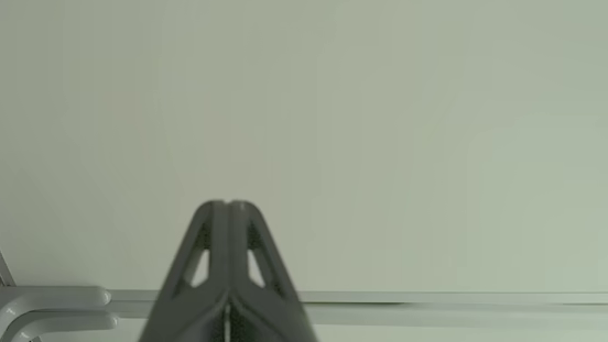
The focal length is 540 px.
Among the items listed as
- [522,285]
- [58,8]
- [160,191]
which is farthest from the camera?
[522,285]

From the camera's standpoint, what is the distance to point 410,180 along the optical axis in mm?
658

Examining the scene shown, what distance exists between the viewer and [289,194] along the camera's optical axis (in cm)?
65.9

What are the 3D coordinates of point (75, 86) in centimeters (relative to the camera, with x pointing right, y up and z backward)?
(-25.4, 9.7, -57.8)

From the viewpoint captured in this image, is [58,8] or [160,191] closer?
[58,8]

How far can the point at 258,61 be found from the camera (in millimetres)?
572

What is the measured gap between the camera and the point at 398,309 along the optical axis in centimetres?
76.5

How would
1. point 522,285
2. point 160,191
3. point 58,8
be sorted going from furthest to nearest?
1. point 522,285
2. point 160,191
3. point 58,8

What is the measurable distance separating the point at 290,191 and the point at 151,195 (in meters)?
0.17

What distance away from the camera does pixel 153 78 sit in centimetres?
57.7

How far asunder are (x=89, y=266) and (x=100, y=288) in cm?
4.3

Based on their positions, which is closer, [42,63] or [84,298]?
[42,63]

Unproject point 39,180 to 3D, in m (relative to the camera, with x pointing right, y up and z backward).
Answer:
(-0.336, -0.010, -0.643)

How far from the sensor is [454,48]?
58.9 centimetres

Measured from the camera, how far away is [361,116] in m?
0.61

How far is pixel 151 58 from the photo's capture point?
56.5 cm

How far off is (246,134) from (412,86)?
7.25 inches

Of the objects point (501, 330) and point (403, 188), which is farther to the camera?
point (501, 330)

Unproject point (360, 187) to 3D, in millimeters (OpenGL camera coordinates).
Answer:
(66, -20, -659)

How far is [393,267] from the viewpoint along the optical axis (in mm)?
729

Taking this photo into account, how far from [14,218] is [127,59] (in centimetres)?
29.3

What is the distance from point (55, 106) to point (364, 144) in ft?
1.17

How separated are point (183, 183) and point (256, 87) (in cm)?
15.2
